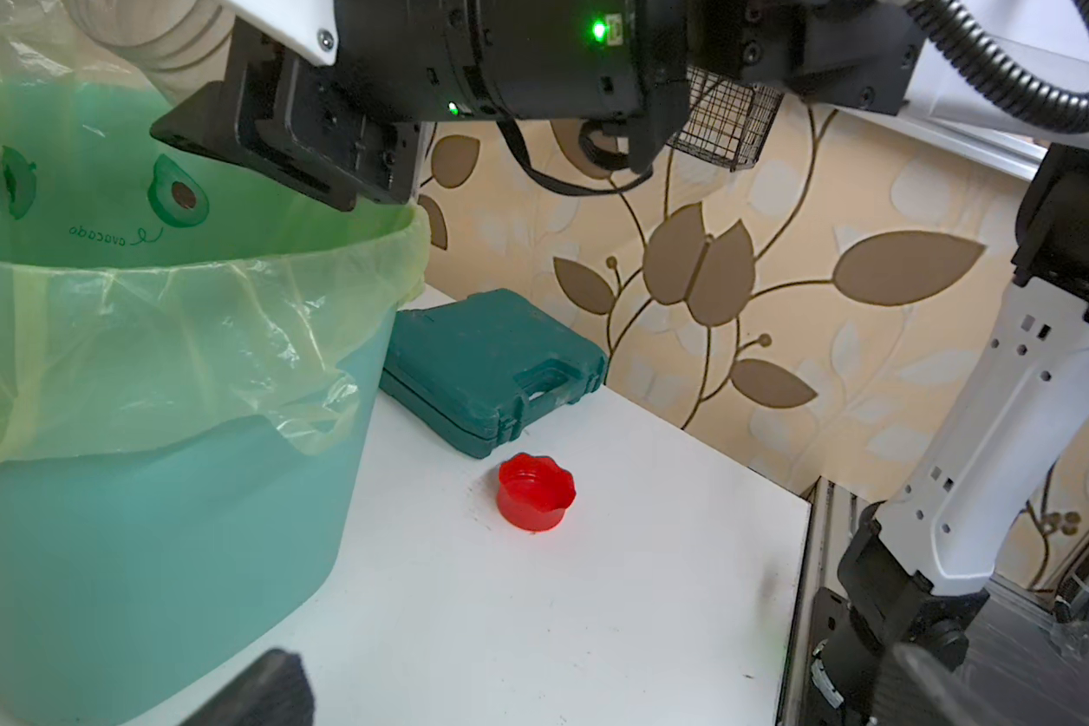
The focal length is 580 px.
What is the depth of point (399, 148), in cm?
22.6
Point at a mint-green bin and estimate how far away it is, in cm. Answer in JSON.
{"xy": [123, 550], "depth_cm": 24.6}
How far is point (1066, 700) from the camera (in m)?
0.553
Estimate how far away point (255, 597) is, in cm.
33.8
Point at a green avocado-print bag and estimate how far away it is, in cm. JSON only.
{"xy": [35, 334], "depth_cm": 18.0}
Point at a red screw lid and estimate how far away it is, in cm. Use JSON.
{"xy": [536, 493], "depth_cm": 54.5}
